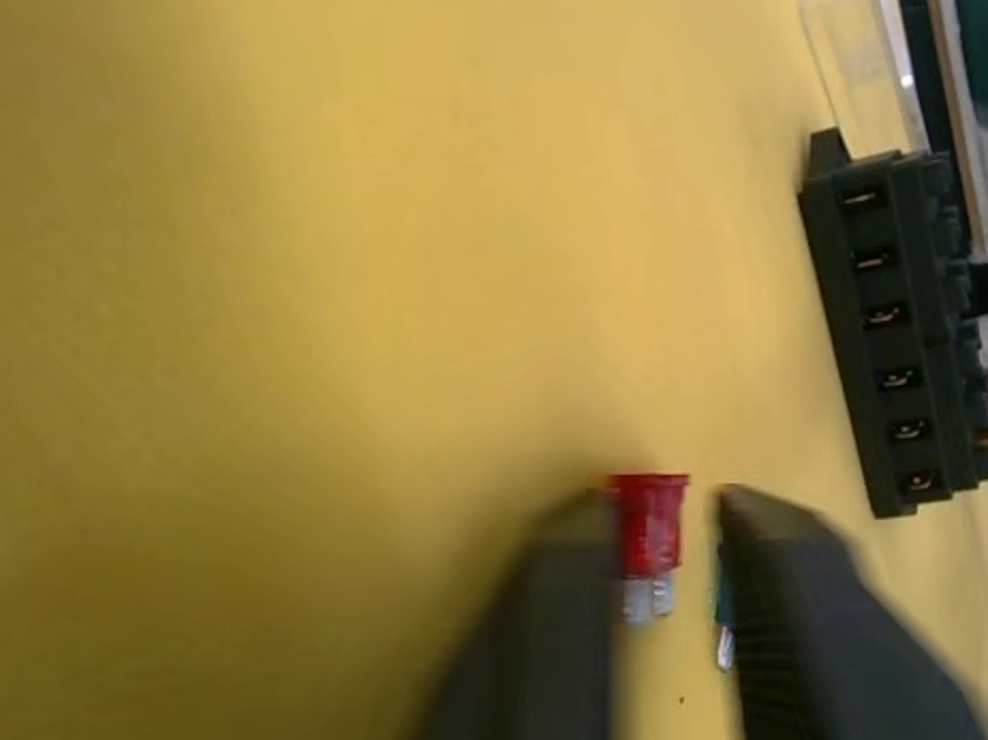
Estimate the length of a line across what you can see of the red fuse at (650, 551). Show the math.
Actual span ≈ 1.8 cm
Edge pixels: (650, 473), (650, 619)
Apparent span = 619 − 473 = 146 px
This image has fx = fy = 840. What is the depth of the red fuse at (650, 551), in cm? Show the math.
Distance = focal length × actual span / apparent span = 840 × 1.8 / 146 = 10.4 cm
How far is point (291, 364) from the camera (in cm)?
6.3
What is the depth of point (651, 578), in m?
0.100
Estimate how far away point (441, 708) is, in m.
0.070
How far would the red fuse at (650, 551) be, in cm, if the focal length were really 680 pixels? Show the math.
Distance = focal length × actual span / apparent span = 680 × 1.8 / 146 = 8.4 cm
